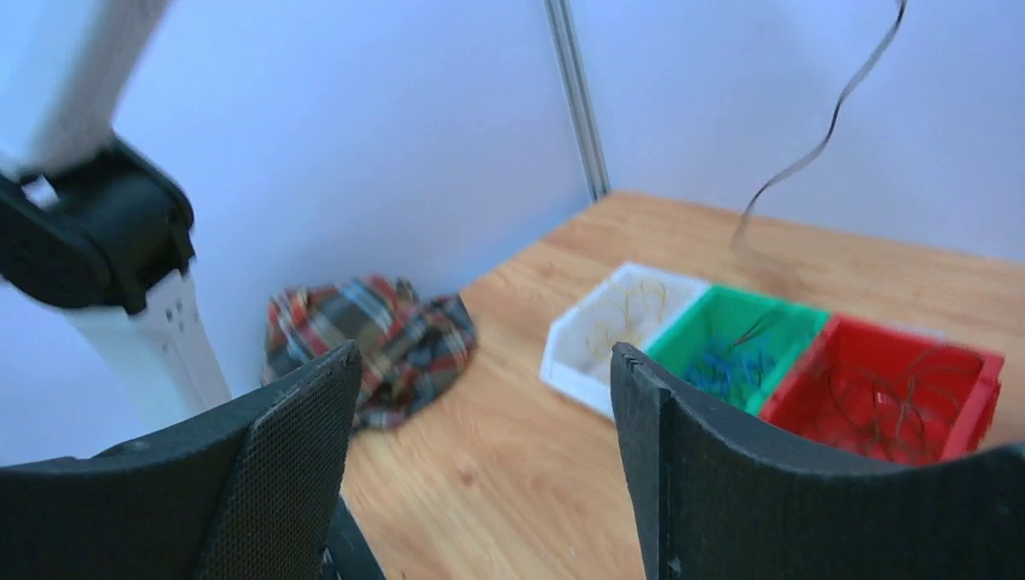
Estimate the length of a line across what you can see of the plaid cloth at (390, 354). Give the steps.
True size ≈ 28.4 cm
Edges: (264, 342), (468, 362)
Size in the image = √((468 − 264)² + (362 − 342)²) = 205 px
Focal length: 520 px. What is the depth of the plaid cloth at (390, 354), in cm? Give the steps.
Depth = focal length × true size ÷ size in the image = 520 × 28.4 ÷ 205 = 72.0 cm
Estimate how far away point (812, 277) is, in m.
0.643
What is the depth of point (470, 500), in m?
0.524
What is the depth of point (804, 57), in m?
0.632
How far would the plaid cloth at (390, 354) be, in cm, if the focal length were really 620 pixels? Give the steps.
Depth = focal length × true size ÷ size in the image = 620 × 28.4 ÷ 205 = 85.9 cm
